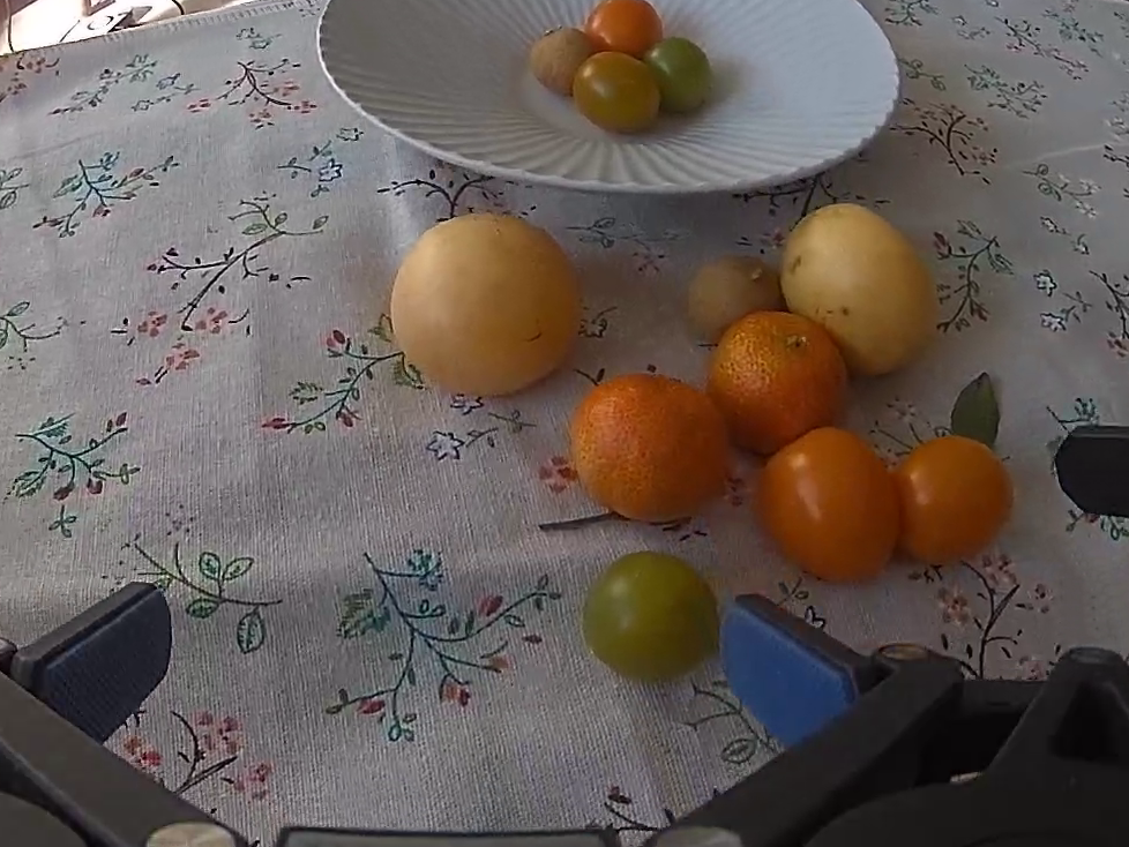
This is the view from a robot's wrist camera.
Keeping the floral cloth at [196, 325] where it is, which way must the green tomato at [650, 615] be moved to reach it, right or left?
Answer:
left
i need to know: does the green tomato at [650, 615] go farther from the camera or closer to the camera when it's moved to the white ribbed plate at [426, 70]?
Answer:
farther
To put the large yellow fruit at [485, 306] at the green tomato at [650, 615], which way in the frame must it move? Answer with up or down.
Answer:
down
